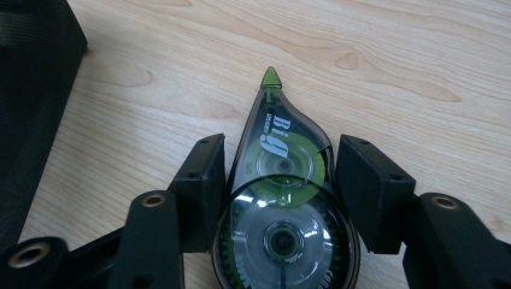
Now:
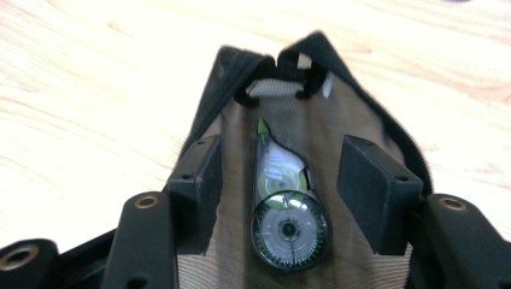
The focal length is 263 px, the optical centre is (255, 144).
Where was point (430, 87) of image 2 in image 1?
[251, 44]
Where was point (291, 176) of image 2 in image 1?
moved
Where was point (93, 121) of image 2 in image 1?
out of view
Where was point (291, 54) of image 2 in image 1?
out of view
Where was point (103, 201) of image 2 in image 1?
out of view
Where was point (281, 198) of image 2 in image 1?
moved
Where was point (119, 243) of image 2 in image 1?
on the gripper
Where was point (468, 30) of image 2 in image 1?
out of view
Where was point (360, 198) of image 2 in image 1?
on the gripper
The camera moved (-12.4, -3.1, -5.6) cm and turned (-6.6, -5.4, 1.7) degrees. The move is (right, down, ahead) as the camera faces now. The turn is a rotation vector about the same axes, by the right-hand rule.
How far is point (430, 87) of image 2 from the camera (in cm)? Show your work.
Match in image 1: (251, 44)
Lens distortion: small
Without the rotation = (251, 44) rotated by (6.6, 5.4, -1.7) degrees = (273, 7)
Disparity in x = 273 - 430 = -157 px
Pixels from centre = 273 - 255 = 18 px
Depth = (focal length * move right - pixels from centre * move ahead) / disparity = (263 * (-12.4) - 18 * (-5.6)) / (-157) = (-3261.2 - (-100.8)) / (-157) = -3160.4 / (-157) = 20.1 cm
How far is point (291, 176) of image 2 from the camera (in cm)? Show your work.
Match in image 1: it moved, so can't triangulate
Depth by eye ≈ 16.6 cm
